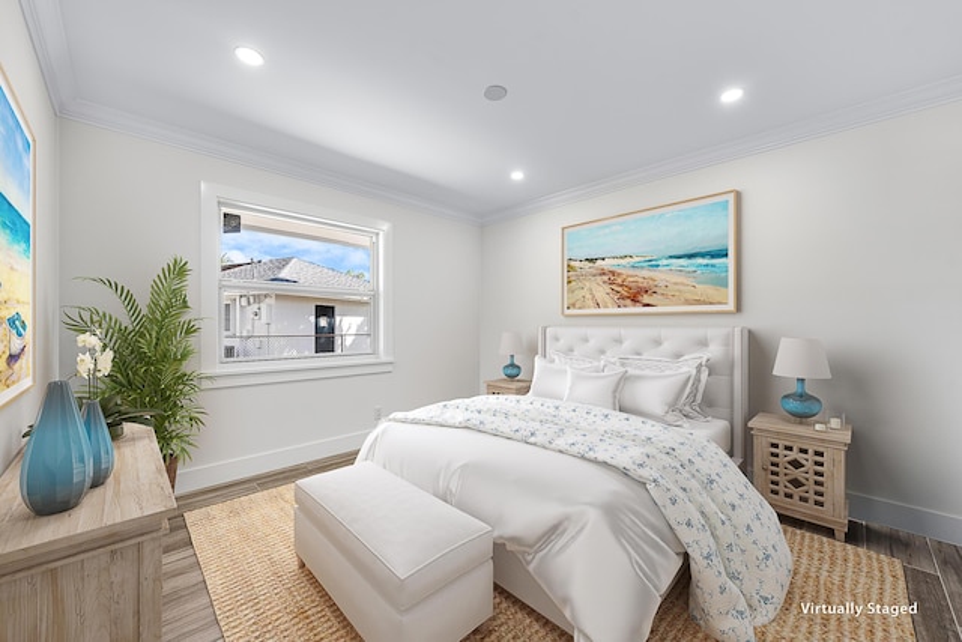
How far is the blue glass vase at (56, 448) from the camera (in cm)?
113.4
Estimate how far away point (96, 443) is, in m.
1.377
